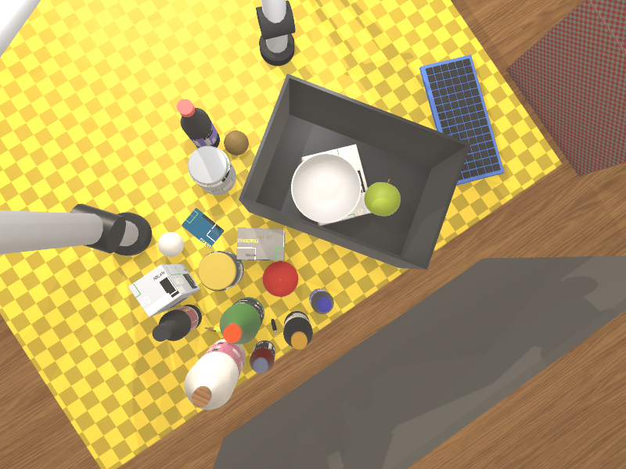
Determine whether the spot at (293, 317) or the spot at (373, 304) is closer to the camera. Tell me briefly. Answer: the spot at (293, 317)
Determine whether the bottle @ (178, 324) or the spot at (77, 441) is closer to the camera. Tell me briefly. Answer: the bottle @ (178, 324)
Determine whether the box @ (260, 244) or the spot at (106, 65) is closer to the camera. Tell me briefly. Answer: the box @ (260, 244)
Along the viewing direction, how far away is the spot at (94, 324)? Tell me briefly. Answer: That's 1040 millimetres.
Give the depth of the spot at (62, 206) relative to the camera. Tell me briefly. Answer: I'd say 1051 millimetres.
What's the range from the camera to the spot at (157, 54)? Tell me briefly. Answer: 1084 millimetres.
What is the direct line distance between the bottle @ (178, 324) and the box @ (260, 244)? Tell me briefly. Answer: approx 222 millimetres
